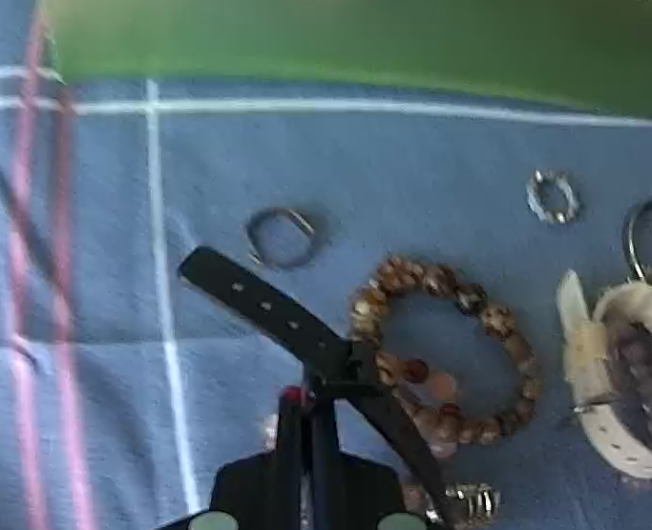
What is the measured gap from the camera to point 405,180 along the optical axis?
0.202 metres

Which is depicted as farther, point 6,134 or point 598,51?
point 598,51

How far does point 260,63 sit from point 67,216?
0.273 ft

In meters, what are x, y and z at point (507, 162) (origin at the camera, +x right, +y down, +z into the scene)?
(0.070, -0.039, 0.215)

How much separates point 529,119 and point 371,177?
7.9cm

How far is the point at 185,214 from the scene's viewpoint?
180mm

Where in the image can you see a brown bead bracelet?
[446,343]

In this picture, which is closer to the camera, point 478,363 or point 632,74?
point 478,363

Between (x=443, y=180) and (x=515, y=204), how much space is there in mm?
30

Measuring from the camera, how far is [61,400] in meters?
0.151

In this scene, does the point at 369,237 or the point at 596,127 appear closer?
the point at 369,237

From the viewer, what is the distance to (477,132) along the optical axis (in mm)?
217

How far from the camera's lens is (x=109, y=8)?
15.6 centimetres

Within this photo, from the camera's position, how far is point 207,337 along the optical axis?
16.8 cm

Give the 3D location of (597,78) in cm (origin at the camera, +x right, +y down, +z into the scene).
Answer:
(11.2, -7.6, 21.4)

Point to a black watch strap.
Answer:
[262,307]

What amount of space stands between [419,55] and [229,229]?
9.1 centimetres

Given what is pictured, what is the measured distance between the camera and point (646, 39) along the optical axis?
18.7cm

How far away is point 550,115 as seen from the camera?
231 mm
